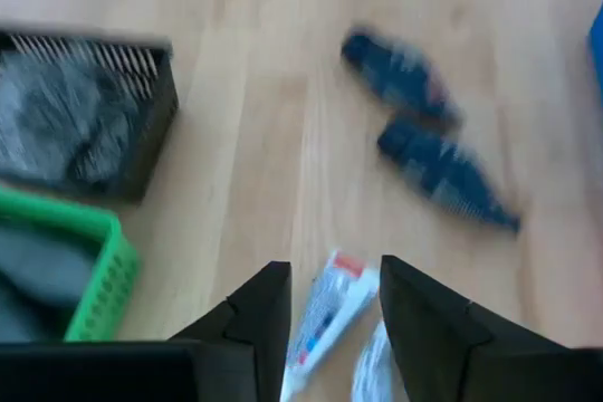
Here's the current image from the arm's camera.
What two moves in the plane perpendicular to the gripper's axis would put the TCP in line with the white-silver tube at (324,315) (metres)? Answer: right by 0.003 and down by 0.072
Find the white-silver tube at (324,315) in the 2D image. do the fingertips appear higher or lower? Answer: Higher.
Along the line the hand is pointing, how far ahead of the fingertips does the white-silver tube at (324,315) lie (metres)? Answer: 0.072
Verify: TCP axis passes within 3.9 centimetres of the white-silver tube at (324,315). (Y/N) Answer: N.
